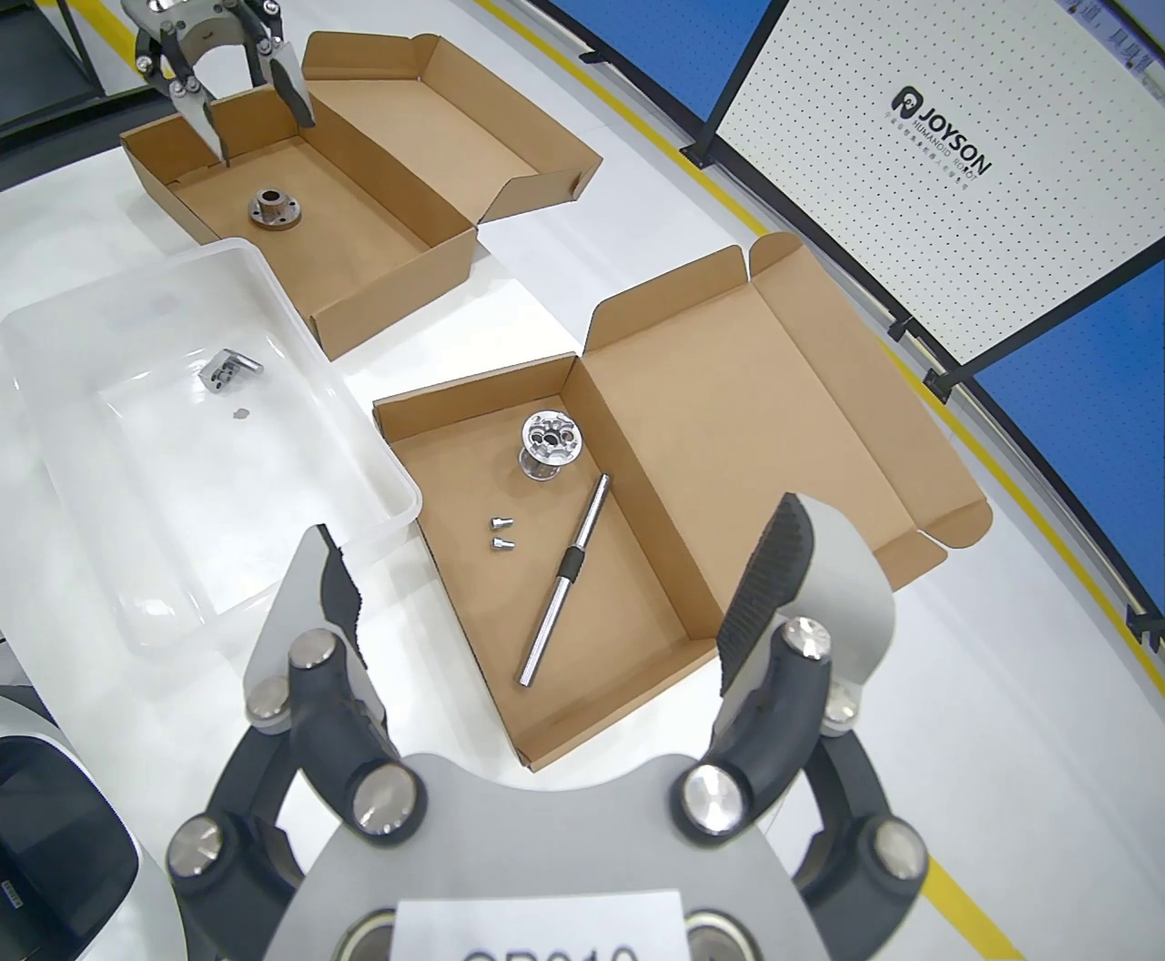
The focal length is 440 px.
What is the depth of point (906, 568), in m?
0.37
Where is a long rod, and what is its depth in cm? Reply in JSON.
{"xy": [563, 591], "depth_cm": 40.4}
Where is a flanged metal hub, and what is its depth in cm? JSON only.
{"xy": [272, 207], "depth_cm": 47.0}
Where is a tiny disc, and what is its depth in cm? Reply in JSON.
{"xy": [240, 411], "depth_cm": 39.8}
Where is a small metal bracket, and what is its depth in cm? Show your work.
Location: (227, 369)
Edge pixels: (201, 381), (247, 357)
Size in pixels = √((247 − 201)² + (381 − 357)²) = 52 px
True size ≈ 4.4 cm
Depth = focal length × true size ÷ size in pixels = 440 × 4.4 ÷ 52 = 37.2 cm
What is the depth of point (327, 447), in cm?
40.8
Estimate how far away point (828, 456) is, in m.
0.43
